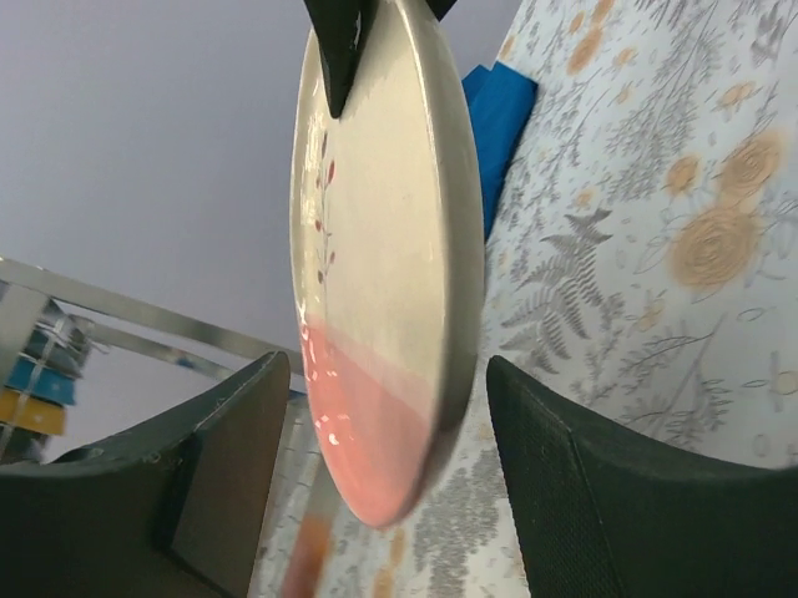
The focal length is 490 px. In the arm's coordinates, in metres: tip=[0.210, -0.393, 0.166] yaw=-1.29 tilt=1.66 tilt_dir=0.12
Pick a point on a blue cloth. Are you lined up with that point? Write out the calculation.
Blue cloth: pixel (500, 96)
Going straight down, the gripper lands at: (395, 366)
Error right in the picture ≈ 0.014 m
Error up in the picture ≈ 0.427 m
Picture right, in the arm's axes = (cos(yaw), sin(yaw)) = (cos(-1.29), sin(-1.29)) = (0.277, -0.961)
Picture up, in the arm's axes = (-sin(yaw), cos(yaw)) = (0.961, 0.277)
Move = error right × picture right + error up × picture up = 0.014 × (0.277, -0.961) + 0.427 × (0.961, 0.277) = (0.414, 0.105) m
Target = tip + move = (0.210, -0.393) + (0.414, 0.105) = (0.624, -0.288) m
Length of the move = √(0.414² + 0.105²) = 0.427 m
Lined up (within 0.02 m)? 0.427 ≥ 0.02, so no
